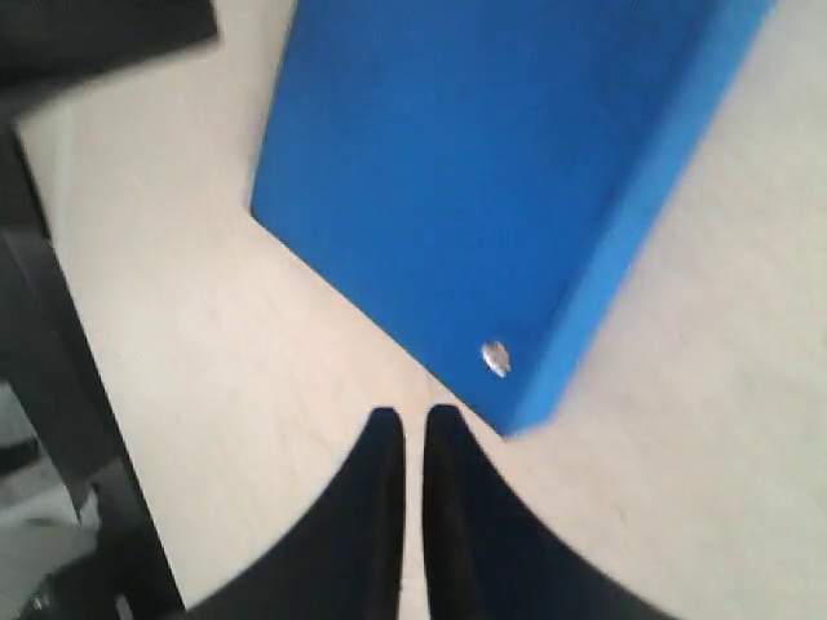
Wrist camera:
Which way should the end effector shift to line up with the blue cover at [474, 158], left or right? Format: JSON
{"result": "right"}
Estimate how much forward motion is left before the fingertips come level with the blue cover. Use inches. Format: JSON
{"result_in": 2.7}
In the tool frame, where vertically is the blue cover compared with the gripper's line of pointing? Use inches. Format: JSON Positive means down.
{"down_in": -1.7}
